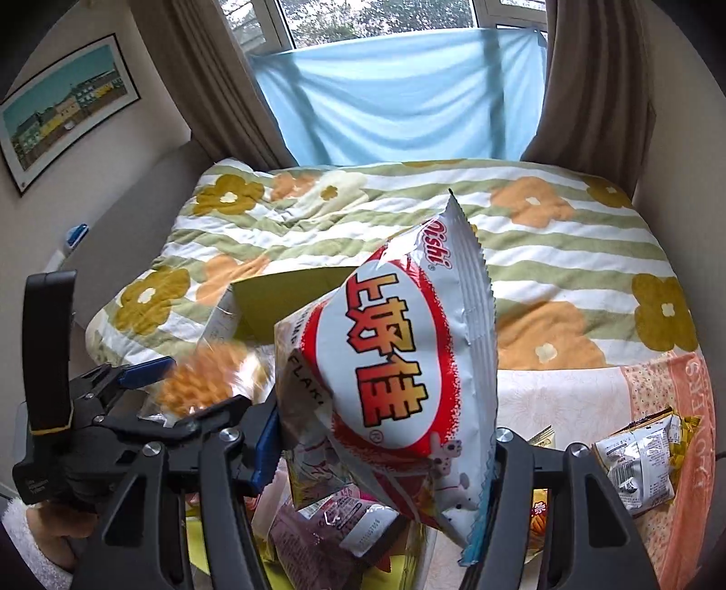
Query: What's the as-the-crow-flies distance from the spot at <245, 178> to the spot at <558, 411>, in millimeters?
Result: Between the spot at <245, 178> and the spot at <558, 411>, the distance is 1282 mm.
Query: the spot at <470, 122> vs the spot at <296, 426>, which is further away
Result: When the spot at <470, 122> and the spot at <296, 426> are compared by camera distance, the farther is the spot at <470, 122>.
Query: The spot at <558, 411> or the spot at <132, 401>, farther from camera?
Result: Looking at the spot at <558, 411> and the spot at <132, 401>, the one further back is the spot at <132, 401>.
Query: Measure how far the spot at <370, 518> and the spot at <132, 401> are from each other. (Unit: millimeters)
Result: Straight-line distance, the spot at <370, 518> to the spot at <132, 401>: 1149 mm.
Query: If you measured from the camera, would the spot at <245, 178> or the spot at <370, 518> be closer?
Result: Out of the spot at <245, 178> and the spot at <370, 518>, closest to the camera is the spot at <370, 518>.
Query: How long would a straight line from the spot at <470, 122> to the spot at <362, 233> be, in millimeters?
Result: Taking depth into account, the spot at <470, 122> and the spot at <362, 233> are 821 mm apart.
Query: camera to the spot at <362, 233> distance pls
(Unit: millimeters)
Result: From the viewpoint of this photo, the spot at <362, 233> is 797 mm away.
